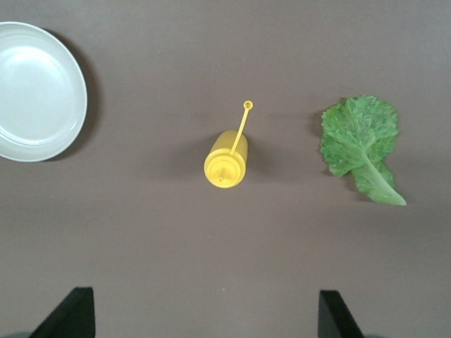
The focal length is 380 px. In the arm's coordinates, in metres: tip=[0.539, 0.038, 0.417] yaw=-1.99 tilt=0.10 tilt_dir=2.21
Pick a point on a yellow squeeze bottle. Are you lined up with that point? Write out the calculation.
Yellow squeeze bottle: pixel (226, 160)
Going straight down, the gripper lands at: (235, 163)
Error right in the picture ≈ -0.011 m
Error up in the picture ≈ 0.004 m
Picture right, in the arm's axes = (cos(yaw), sin(yaw)) = (cos(-1.99), sin(-1.99)) = (-0.407, -0.913)
Picture up, in the arm's axes = (-sin(yaw), cos(yaw)) = (0.913, -0.407)
Move = error right × picture right + error up × picture up = -0.011 × (-0.407, -0.913) + 0.004 × (0.913, -0.407) = (0.008, 0.008) m
Goal = tip + move = (0.539, 0.038) + (0.008, 0.008) = (0.547, 0.046) m
Length of the move = √(0.008² + 0.008²) = 0.011 m
Lined up (within 0.02 m)? 0.011 < 0.02, so yes
